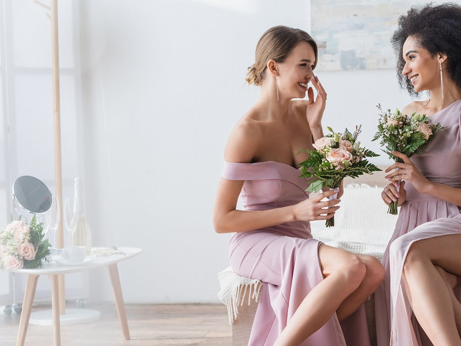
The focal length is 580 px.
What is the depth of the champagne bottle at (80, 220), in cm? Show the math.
Edges: (80, 178), (87, 253)
Actual span ~ 31.8 cm
Span in pixels = sqrt((87 - 80)**2 + (253 - 178)**2) = 75 px
Depth = focal length * actual span / span in pixels = 580 * 31.8 / 75 = 245.9 cm
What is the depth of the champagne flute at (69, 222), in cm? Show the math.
Edges: (68, 198), (70, 245)
Actual span ~ 19.5 cm
Span in pixels = sqrt((70 - 68)**2 + (245 - 198)**2) = 47 px
Depth = focal length * actual span / span in pixels = 580 * 19.5 / 47 = 240.6 cm
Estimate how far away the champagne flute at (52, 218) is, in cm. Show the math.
Edges: (54, 195), (51, 245)
Actual span ~ 21.2 cm
Span in pixels = sqrt((54 - 51)**2 + (245 - 195)**2) = 50 px
Depth = focal length * actual span / span in pixels = 580 * 21.2 / 50 = 245.9 cm
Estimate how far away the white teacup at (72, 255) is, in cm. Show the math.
Edges: (61, 254), (86, 254)
Actual span ~ 10.4 cm
Span in pixels = 86 - 61 = 25 px
Depth = focal length * actual span / span in pixels = 580 * 10.4 / 25 = 241.3 cm
